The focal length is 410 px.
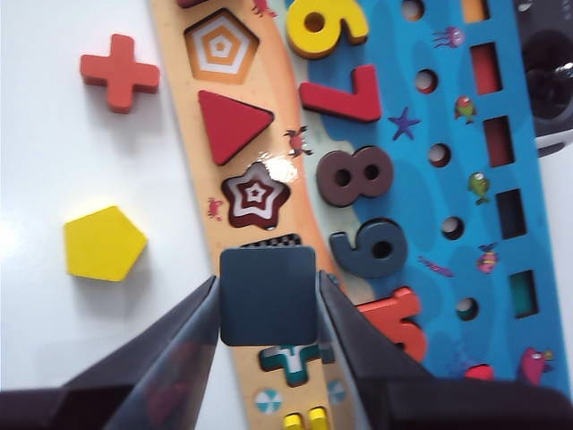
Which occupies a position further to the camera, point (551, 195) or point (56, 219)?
point (551, 195)

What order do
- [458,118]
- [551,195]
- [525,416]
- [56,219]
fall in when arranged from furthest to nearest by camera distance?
[551,195] → [458,118] → [56,219] → [525,416]

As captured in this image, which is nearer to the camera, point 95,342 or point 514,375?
point 95,342

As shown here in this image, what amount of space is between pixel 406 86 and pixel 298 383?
6.43 inches

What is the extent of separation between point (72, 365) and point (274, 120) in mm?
150

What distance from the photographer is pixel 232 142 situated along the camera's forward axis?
0.194 metres

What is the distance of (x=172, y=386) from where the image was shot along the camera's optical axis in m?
0.087

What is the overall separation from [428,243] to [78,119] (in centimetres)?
18.1

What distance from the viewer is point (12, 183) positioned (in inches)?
7.05

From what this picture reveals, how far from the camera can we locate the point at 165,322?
9.8 centimetres

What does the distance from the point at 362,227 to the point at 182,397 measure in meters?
0.133

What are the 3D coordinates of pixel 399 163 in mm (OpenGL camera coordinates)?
(55, 26, -208)

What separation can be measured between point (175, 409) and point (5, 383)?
0.454 ft

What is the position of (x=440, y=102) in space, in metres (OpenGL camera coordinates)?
(0.076, 0.057, -0.208)

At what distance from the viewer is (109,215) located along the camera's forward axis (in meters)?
0.183

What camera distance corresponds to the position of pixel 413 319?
216 mm

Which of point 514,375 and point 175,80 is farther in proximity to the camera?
point 514,375

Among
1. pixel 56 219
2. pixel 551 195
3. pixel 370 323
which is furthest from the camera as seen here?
pixel 551 195

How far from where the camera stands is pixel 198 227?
207mm

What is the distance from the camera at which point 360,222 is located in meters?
0.209

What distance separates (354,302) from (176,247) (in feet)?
0.313

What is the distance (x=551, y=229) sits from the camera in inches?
10.48

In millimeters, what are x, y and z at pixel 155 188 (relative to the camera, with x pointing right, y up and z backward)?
(-67, 12, -200)
